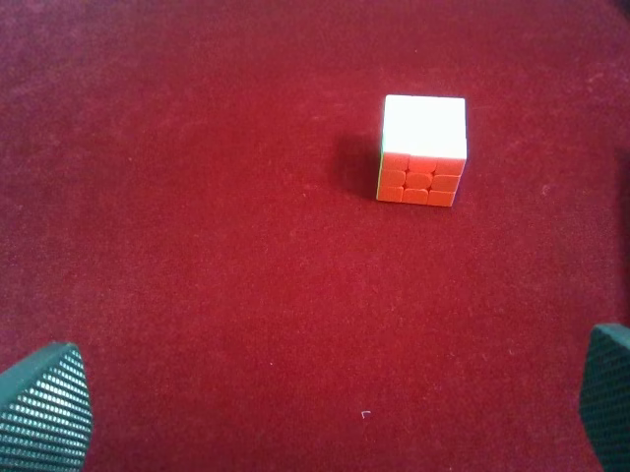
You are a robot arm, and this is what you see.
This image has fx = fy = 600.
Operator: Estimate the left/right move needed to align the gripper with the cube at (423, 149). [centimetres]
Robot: From here, 7.0 centimetres to the right.
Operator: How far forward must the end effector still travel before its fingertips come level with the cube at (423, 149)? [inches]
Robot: 11.4 inches ahead.
